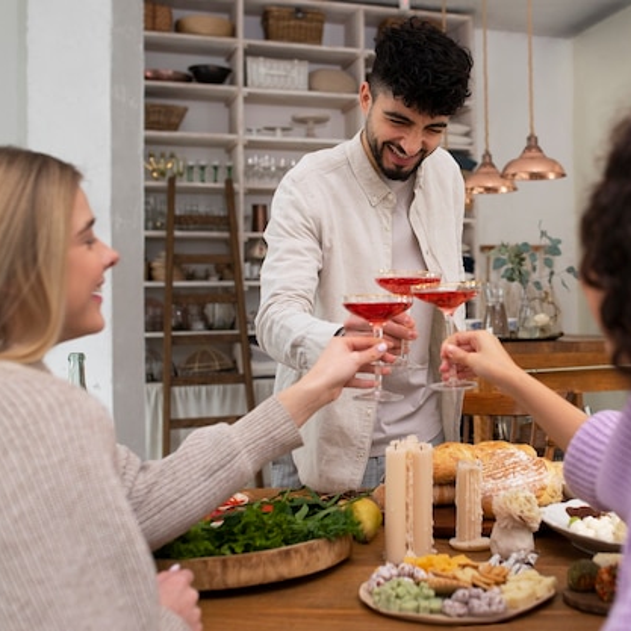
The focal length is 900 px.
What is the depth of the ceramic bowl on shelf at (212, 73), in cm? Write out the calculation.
Endpoints: (188, 69), (231, 73)
Real size ≈ 31.9 cm
Size in the image = √((231 - 188)² + (73 - 69)²) = 43 px
Distance from the camera = focal length · real size / size in the image = 900 · 31.9 / 43 = 667.7 cm
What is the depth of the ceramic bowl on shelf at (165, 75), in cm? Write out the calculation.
Endpoints: (143, 74), (191, 77)
Real size ≈ 34.6 cm
Size in the image = √((191 - 143)² + (77 - 74)²) = 48 px
Distance from the camera = focal length · real size / size in the image = 900 · 34.6 / 48 = 648.8 cm
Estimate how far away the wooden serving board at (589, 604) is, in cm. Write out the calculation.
Endpoints: (561, 597), (610, 607)
Real size ≈ 7.3 cm
Size in the image = √((610 - 561)² + (607 - 597)²) = 50 px
Distance from the camera = focal length · real size / size in the image = 900 · 7.3 / 50 = 131.4 cm
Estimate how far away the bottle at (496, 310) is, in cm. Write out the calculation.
Endpoints: (492, 282), (499, 337)
Real size ≈ 32.3 cm
Size in the image = √((499 - 492)² + (337 - 282)²) = 55 px
Distance from the camera = focal length · real size / size in the image = 900 · 32.3 / 55 = 528.5 cm
